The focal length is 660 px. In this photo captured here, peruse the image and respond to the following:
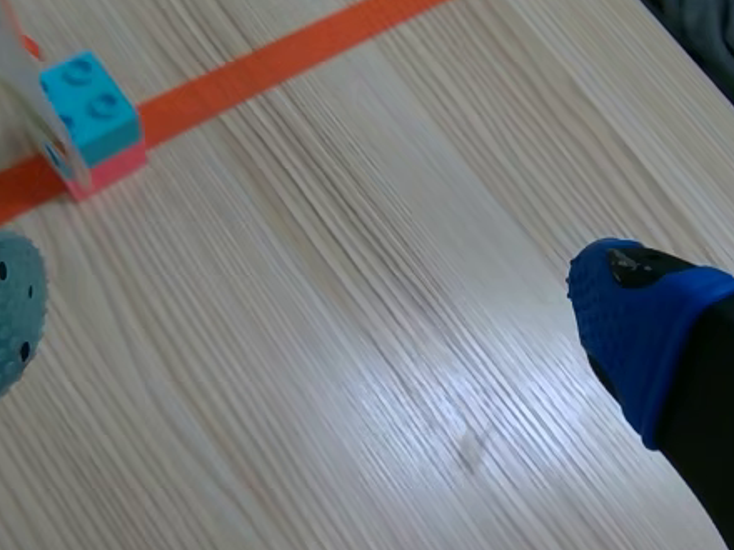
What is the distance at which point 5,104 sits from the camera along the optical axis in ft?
0.842

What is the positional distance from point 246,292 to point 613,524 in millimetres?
171

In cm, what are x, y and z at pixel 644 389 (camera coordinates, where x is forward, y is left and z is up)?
(9.7, -4.1, -1.7)

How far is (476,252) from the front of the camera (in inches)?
11.11

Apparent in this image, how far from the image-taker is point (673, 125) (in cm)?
32.7

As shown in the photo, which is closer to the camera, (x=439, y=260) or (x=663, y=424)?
(x=663, y=424)

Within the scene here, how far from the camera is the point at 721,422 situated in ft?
0.275

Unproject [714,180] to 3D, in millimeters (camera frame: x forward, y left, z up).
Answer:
(323, -174, 47)

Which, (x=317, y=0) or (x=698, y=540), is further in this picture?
(x=317, y=0)

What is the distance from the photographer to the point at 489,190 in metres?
0.293

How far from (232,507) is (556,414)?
13.2 cm

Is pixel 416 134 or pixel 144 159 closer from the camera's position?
pixel 144 159

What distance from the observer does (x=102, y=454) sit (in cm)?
22.8

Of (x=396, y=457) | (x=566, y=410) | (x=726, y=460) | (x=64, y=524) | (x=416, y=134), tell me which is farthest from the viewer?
(x=416, y=134)

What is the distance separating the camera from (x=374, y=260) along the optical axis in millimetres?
271

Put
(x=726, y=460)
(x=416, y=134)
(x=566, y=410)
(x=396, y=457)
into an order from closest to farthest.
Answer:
(x=726, y=460) < (x=396, y=457) < (x=566, y=410) < (x=416, y=134)

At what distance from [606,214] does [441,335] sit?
0.339ft

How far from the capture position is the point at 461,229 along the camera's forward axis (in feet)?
0.932

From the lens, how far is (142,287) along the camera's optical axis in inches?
9.75

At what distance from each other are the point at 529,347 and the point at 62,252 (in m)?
0.189

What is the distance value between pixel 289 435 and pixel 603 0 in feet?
0.911

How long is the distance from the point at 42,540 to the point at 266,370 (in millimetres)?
92

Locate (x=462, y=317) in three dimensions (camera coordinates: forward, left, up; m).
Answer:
(0.272, -0.040, -0.017)
